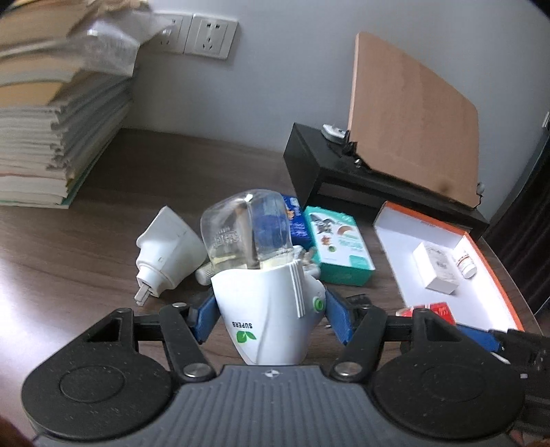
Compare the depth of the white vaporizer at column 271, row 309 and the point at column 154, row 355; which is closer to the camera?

The white vaporizer at column 271, row 309

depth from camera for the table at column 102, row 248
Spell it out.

Two hundred twenty-one millimetres

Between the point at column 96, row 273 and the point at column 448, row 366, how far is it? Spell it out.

Two hundred sixty millimetres

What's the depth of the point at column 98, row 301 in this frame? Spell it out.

One hundred seventy-eight millimetres

